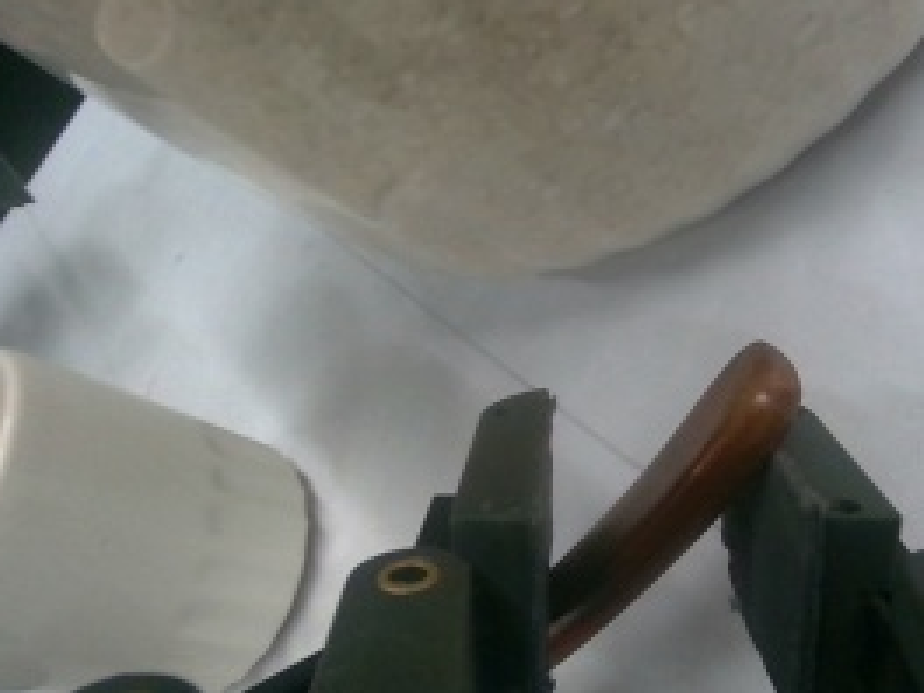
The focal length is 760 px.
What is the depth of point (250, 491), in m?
0.167
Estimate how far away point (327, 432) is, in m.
0.196
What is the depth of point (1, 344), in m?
0.377
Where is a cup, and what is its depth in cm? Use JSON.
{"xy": [57, 519], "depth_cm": 13.3}
